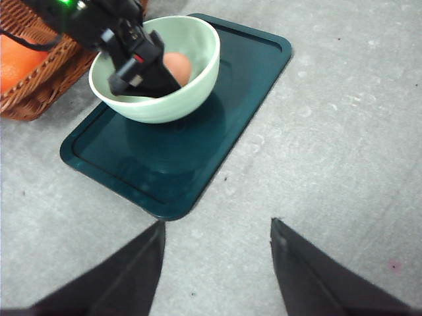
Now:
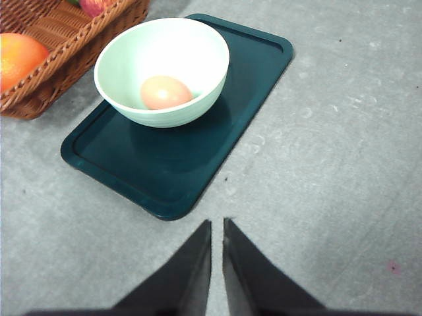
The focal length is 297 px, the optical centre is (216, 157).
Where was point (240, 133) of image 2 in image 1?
[239, 132]
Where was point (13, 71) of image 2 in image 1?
[12, 72]
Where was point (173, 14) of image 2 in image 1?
[172, 13]
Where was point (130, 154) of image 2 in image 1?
[129, 154]
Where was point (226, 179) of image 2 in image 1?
[226, 179]
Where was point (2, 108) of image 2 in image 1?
[1, 109]
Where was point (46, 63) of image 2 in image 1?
[44, 64]
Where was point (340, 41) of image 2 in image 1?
[339, 39]
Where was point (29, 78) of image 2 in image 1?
[27, 79]
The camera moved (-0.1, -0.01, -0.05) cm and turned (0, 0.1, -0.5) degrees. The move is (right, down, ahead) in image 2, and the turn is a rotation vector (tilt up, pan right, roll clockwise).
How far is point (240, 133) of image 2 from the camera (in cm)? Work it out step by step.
Match in image 1: (239, 132)
Lens distortion: small
Corrected for the turn = (239, 132) rotated by (0, -0.1, 0.5) degrees = (239, 132)
Disparity in x = 239 - 240 = -1 px, too small to triangulate
Depth by eye ~ 31.2 cm
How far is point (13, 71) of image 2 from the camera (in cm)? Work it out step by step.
Match in image 1: (12, 72)
Lens distortion: small
Corrected for the turn = (12, 72) rotated by (0, -0.1, 0.5) degrees = (12, 70)
Disparity in x = 12 - 13 = -1 px, too small to triangulate
Depth by eye ~ 31.1 cm
